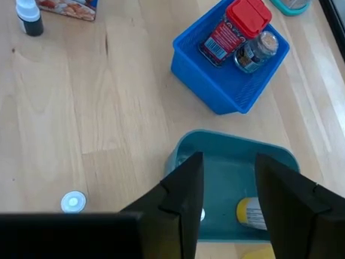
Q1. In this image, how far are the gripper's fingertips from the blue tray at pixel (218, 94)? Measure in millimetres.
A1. about 176 mm

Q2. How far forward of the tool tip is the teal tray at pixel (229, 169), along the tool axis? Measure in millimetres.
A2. about 174 mm

